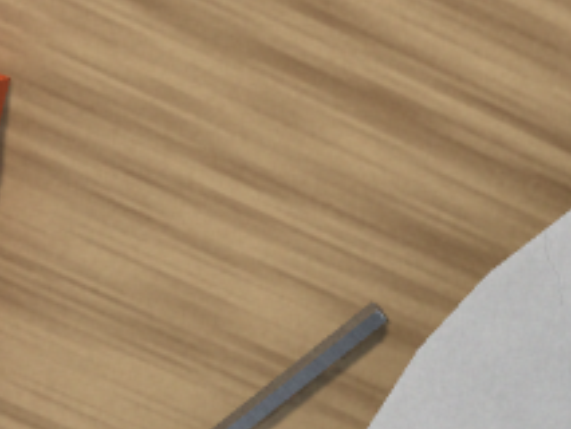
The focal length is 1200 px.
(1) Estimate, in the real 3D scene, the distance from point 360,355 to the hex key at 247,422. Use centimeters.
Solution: 2.8 centimeters
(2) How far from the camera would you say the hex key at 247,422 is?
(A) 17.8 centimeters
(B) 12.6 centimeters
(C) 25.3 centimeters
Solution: (C)
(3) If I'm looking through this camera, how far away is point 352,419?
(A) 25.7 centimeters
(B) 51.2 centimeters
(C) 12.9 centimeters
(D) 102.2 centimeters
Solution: (A)
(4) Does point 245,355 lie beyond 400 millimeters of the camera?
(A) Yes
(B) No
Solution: (B)
